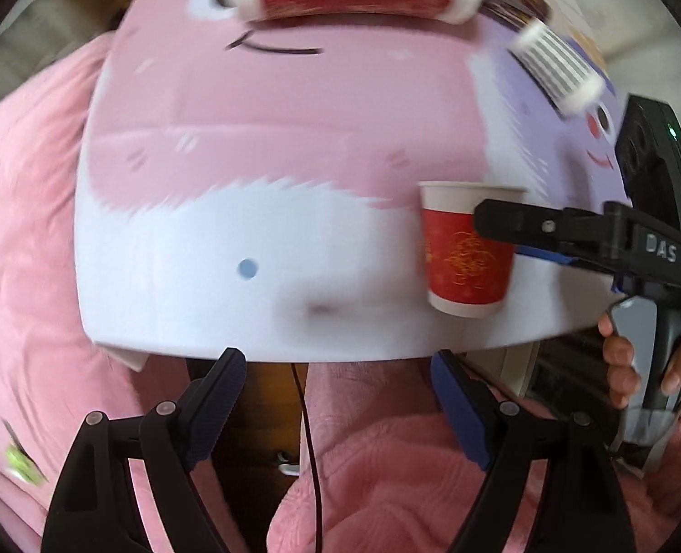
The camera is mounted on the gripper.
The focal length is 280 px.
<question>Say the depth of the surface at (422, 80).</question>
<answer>Around 19.5 cm</answer>
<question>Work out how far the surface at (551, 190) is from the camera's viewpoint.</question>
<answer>Around 22.9 cm</answer>
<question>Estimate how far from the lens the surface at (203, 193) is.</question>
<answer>Around 18.8 cm</answer>
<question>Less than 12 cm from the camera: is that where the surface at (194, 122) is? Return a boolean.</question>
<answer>False</answer>
